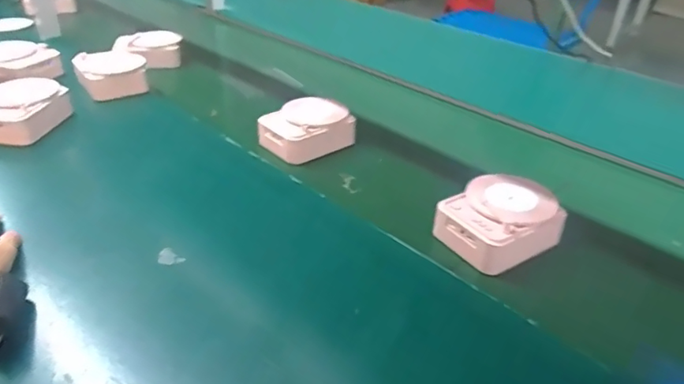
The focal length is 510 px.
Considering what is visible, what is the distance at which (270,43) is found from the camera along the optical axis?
147.5cm

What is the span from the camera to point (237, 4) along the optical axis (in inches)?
63.21

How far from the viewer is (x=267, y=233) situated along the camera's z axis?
0.59 m

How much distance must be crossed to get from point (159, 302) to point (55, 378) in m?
0.11

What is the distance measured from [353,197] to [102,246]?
30.5cm

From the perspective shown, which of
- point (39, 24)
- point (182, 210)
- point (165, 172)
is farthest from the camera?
point (39, 24)

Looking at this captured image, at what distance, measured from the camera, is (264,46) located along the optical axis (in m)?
1.48

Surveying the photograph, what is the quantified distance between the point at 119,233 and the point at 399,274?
31.9cm

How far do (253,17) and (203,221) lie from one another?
1.20 m

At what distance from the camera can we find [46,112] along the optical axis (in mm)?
776

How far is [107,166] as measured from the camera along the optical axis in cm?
71.8

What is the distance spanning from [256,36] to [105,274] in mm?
1083

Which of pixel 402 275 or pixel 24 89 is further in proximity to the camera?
pixel 24 89

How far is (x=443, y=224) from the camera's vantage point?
0.59m

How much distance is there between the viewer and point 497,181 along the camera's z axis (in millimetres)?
616

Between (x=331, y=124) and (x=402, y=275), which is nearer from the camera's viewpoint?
(x=402, y=275)

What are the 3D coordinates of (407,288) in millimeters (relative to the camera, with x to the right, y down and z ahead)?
(68, 99, 530)

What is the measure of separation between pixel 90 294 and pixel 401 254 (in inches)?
12.74

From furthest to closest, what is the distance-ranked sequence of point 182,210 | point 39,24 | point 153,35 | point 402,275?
point 39,24
point 153,35
point 182,210
point 402,275

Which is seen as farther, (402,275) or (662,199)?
(662,199)

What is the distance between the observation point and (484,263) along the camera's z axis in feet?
1.82

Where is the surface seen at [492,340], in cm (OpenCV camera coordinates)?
(14.3, 14.1, 48.9)

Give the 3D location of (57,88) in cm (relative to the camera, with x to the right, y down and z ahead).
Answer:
(-45.1, -16.4, 80.8)
